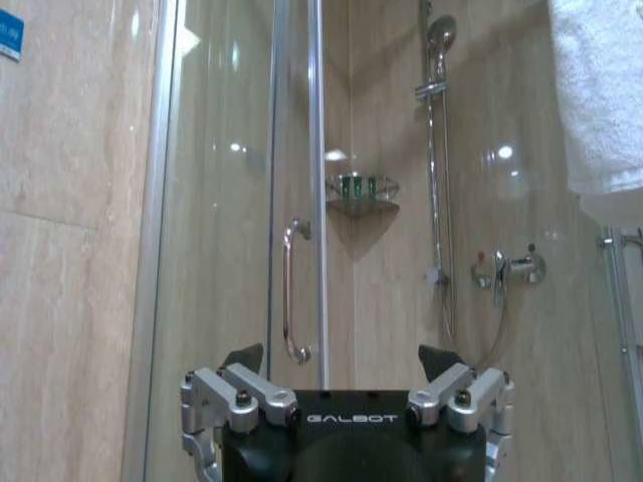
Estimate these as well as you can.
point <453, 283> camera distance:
1.022m.
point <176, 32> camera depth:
0.739m.
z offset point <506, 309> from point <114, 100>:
0.256m.
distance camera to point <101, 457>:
0.583m.
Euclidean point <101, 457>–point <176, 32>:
0.663m.
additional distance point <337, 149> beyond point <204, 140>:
0.486m.
